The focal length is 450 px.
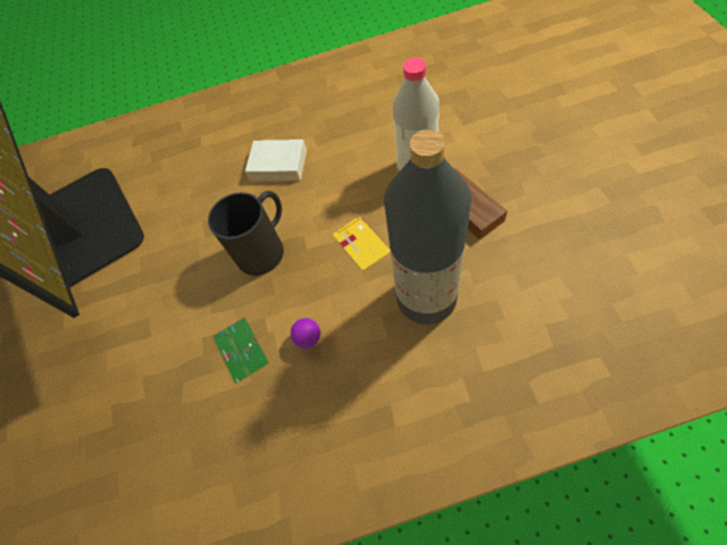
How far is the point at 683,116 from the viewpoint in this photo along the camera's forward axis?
762mm

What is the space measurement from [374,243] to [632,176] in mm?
422

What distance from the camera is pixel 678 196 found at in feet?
2.26

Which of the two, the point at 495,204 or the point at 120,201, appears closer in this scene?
the point at 495,204

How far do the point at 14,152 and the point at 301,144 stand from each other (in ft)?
1.44

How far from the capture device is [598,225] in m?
0.68

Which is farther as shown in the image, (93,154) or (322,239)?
(93,154)

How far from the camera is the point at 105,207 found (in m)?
0.81

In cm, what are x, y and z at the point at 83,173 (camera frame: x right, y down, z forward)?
(-53.8, -19.1, 87.1)

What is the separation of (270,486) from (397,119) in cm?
52.2

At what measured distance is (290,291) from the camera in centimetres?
69.4

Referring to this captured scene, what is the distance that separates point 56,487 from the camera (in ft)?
1.96

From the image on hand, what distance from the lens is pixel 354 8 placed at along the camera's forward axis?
2.47 m

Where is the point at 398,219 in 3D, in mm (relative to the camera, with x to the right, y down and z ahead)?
(34, -52, 444)

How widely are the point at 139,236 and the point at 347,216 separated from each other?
354 mm

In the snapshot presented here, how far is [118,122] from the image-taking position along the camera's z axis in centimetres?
93.0

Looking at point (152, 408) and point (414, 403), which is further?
point (152, 408)
